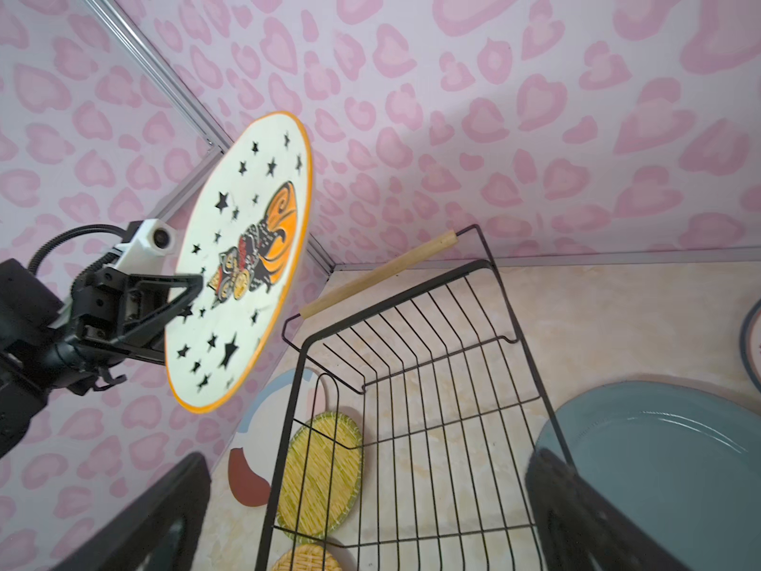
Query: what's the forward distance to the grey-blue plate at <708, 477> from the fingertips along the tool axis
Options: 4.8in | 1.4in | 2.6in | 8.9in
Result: 4.8in
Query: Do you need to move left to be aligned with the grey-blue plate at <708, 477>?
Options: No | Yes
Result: No
